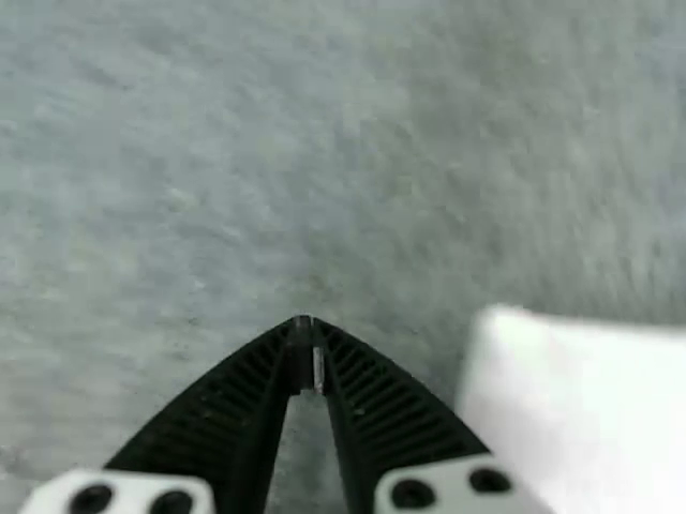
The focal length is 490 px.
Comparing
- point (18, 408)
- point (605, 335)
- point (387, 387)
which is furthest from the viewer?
point (605, 335)

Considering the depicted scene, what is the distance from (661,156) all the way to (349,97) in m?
0.109

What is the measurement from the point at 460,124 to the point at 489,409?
0.287 ft

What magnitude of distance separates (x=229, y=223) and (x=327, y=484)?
0.256 ft

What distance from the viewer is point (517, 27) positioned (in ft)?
0.498

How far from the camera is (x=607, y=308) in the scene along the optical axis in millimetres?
159

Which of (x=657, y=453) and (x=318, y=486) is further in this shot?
(x=657, y=453)

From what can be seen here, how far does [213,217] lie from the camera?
0.131 meters

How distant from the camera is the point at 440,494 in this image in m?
0.073

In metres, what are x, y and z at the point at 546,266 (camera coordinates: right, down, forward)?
(0.068, 0.005, 0.154)

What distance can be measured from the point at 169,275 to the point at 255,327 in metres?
0.027

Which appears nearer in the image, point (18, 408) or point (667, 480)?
point (18, 408)

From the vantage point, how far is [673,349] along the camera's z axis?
0.165 meters

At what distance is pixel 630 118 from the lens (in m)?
0.162

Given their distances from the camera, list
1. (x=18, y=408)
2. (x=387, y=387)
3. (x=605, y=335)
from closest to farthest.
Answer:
1. (x=387, y=387)
2. (x=18, y=408)
3. (x=605, y=335)

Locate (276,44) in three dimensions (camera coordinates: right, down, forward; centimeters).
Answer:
(-1.5, -5.7, 13.5)

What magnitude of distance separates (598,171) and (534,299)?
4.7cm

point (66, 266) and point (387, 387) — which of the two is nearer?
point (387, 387)

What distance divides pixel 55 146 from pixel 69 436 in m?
0.074

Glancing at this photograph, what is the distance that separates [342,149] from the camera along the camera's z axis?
0.139 meters

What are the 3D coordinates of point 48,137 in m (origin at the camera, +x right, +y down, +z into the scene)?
(-0.071, -0.029, 0.124)

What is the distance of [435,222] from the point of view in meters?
0.145

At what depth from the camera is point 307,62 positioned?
0.136 metres
